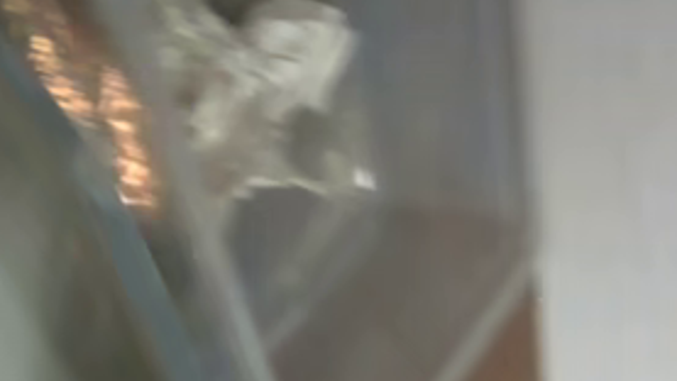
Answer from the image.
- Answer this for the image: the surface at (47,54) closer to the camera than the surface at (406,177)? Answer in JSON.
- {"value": true}
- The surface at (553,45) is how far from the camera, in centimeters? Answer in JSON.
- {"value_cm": 55.8}
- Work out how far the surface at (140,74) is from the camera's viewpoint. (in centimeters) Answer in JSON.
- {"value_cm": 25.5}
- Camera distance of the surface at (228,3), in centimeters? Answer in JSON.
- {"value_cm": 33.6}
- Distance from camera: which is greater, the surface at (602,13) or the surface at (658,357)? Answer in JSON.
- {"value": "surface at (658,357)"}
